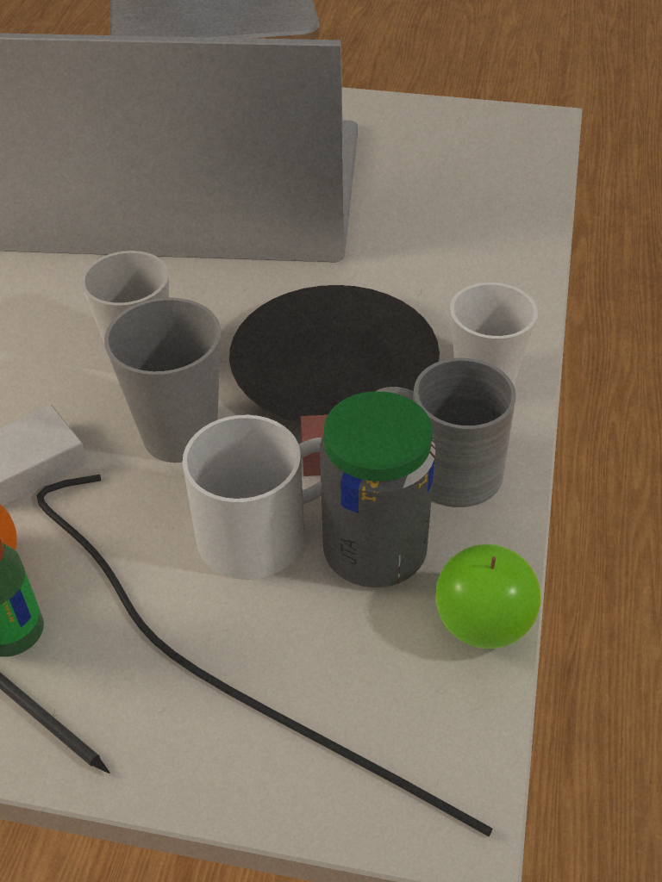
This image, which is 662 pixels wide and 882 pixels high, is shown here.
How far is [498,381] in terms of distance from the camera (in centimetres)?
77.0

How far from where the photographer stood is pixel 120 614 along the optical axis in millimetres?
728

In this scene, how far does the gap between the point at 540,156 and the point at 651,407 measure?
1072 millimetres

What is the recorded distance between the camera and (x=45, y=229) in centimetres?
98.6

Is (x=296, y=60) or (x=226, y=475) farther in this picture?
(x=296, y=60)

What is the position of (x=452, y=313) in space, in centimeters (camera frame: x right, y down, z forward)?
(9.5, -10.0, 82.3)

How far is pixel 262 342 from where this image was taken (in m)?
0.903

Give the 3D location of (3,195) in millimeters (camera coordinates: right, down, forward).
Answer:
(-297, -223, 957)

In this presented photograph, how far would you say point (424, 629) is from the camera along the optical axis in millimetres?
717

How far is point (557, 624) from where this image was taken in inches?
68.45

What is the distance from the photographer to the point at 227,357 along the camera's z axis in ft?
2.972

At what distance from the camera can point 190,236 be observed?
980mm

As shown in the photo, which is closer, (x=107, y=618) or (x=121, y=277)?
(x=107, y=618)

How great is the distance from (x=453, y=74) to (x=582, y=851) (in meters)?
2.209

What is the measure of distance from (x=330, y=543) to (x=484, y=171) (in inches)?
20.99

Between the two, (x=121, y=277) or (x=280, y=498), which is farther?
(x=121, y=277)

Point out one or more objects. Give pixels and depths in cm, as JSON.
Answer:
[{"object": "cup", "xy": [173, 392], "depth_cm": 75.6}]

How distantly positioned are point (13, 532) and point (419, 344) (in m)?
0.365
